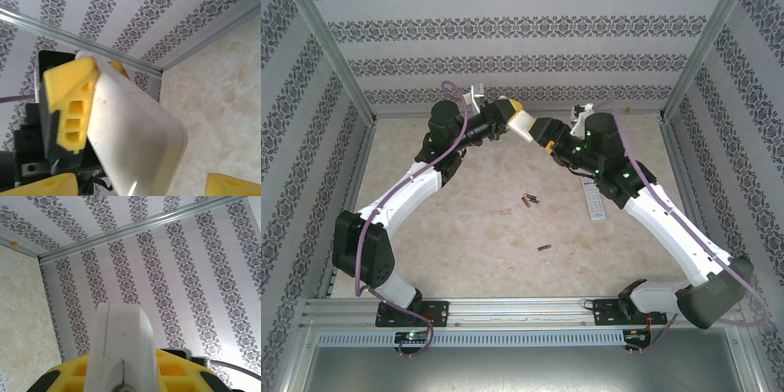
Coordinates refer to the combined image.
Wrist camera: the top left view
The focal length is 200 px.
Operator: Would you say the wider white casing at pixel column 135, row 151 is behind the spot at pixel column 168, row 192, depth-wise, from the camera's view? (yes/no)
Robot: No
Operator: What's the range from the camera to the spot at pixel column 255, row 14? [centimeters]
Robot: Approximately 49.3 centimeters
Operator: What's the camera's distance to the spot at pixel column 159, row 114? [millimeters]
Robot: Approximately 87 millimeters
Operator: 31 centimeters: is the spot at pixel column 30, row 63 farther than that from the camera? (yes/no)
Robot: Yes
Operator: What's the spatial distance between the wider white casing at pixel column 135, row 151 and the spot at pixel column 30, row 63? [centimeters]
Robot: Approximately 73.3 centimeters
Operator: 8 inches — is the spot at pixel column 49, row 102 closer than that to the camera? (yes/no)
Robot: Yes
